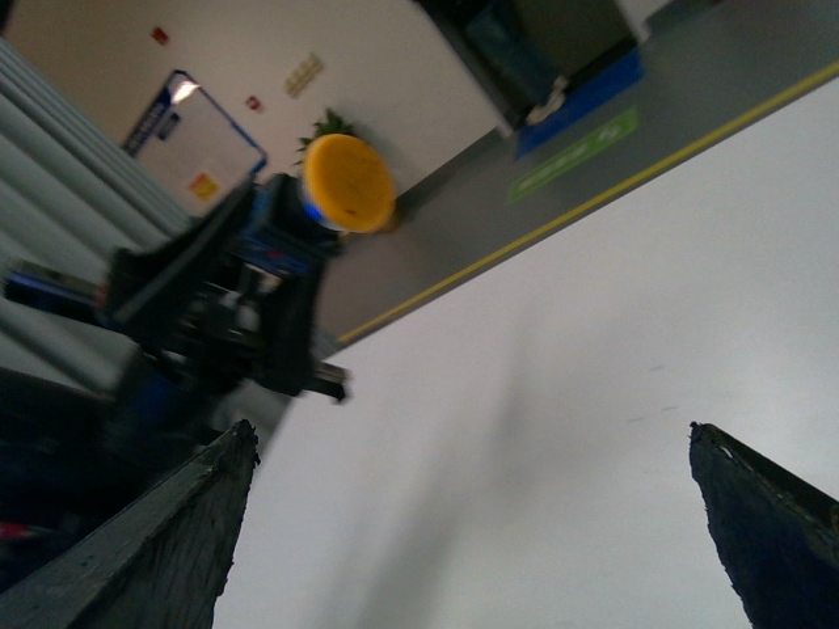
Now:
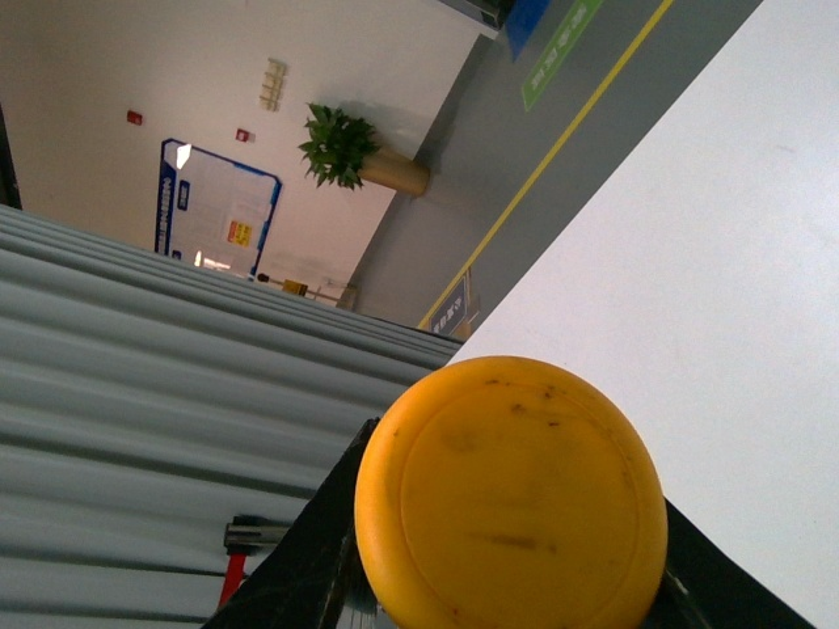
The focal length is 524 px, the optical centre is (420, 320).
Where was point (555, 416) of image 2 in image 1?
moved
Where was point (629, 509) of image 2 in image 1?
on the gripper
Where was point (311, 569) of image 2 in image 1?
on the gripper
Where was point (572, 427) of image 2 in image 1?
moved
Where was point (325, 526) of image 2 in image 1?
on the gripper
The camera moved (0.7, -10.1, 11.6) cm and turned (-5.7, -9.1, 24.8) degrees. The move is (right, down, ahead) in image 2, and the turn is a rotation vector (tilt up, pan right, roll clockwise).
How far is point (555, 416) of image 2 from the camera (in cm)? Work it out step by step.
Match in image 1: it moved, so can't triangulate
Depth by eye ≈ 6.8 cm
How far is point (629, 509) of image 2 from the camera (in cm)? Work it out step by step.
Match in image 1: it moves with the camera, so can't triangulate
Depth by eye ≈ 6.5 cm
